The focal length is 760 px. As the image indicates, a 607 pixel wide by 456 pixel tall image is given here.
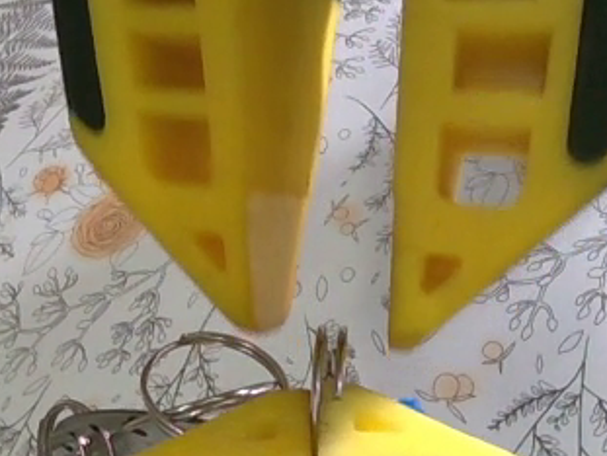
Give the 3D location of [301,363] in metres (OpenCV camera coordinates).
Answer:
(-0.001, 0.048, 0.281)

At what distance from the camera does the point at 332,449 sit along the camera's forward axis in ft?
0.252

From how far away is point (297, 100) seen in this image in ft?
0.383

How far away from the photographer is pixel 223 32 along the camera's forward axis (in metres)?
0.092

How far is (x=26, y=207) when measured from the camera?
0.379 metres

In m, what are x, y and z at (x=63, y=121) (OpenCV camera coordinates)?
(-0.133, -0.059, 0.418)

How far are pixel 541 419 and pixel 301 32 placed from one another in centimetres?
17.3

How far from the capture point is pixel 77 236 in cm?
35.6

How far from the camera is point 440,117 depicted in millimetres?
87

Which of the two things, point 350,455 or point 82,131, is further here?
point 82,131

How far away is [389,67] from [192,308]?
6.13 inches

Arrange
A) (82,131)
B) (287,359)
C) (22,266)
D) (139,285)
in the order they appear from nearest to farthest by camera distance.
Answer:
(82,131)
(287,359)
(139,285)
(22,266)

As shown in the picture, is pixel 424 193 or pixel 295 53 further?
pixel 295 53

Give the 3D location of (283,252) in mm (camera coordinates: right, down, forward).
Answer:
(-3, 3, 114)

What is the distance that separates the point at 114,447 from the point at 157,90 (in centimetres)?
20.4

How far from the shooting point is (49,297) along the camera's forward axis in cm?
33.5

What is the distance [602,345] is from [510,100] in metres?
0.193

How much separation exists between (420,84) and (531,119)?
13mm

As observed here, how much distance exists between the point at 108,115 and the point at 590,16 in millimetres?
61

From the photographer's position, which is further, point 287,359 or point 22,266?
point 22,266

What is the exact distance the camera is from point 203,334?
0.294 metres

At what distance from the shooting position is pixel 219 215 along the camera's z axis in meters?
0.100

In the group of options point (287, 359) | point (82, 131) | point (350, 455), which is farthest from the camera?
point (287, 359)
